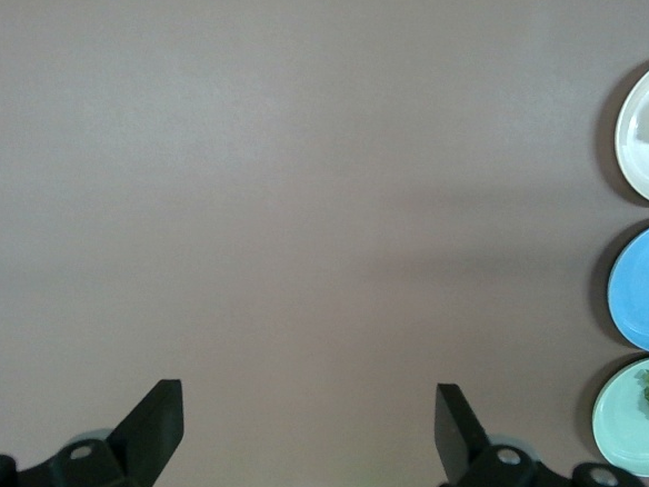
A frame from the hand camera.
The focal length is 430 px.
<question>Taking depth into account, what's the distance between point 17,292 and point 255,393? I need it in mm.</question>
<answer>Taking depth into account, point 17,292 and point 255,393 are 365 millimetres apart.</answer>
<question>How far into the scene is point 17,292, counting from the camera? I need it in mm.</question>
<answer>From where the picture was taken, point 17,292 is about 616 millimetres away.</answer>
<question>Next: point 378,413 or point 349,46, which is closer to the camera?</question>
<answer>Of point 378,413 and point 349,46, nearest the camera position is point 349,46.</answer>
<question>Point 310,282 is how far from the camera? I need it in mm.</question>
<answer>The camera sees point 310,282 at a depth of 603 millimetres.</answer>
